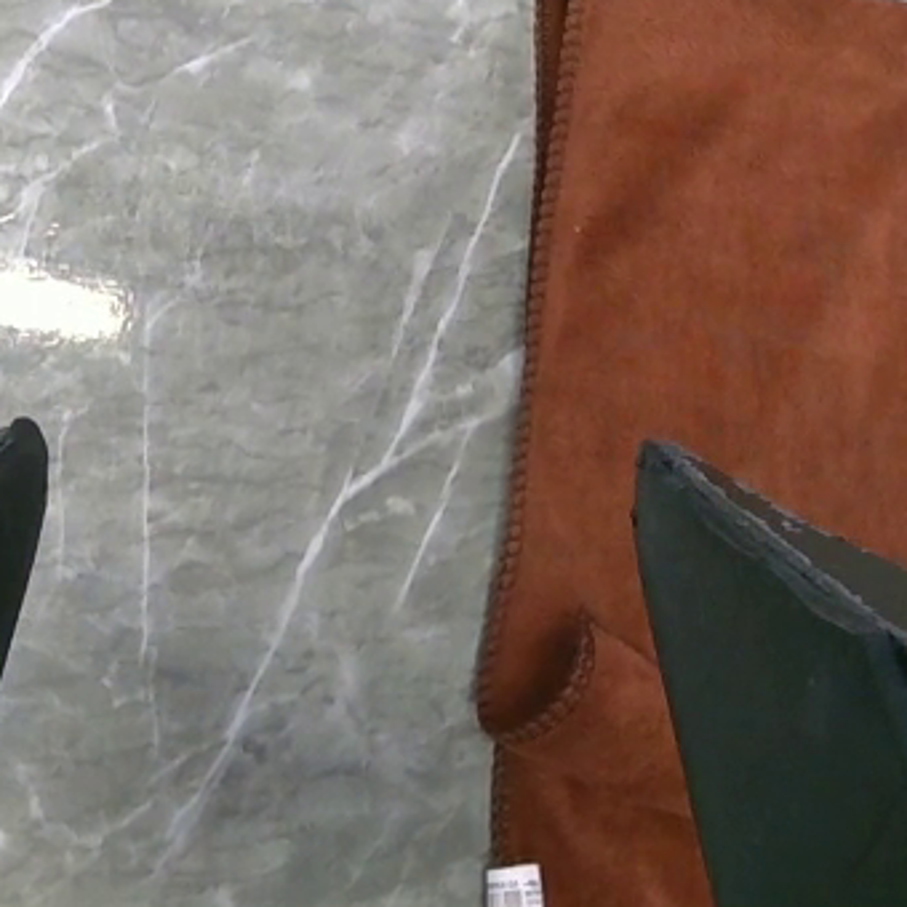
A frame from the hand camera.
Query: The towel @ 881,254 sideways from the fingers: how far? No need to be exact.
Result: 177 mm right, approximately.
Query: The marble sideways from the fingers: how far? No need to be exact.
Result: 99 mm left, approximately.
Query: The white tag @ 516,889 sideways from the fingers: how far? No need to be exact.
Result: 46 mm right, approximately.
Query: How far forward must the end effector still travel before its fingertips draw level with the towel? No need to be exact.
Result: Around 170 mm forward.
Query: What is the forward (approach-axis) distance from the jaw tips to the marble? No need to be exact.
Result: About 164 mm along the axis.
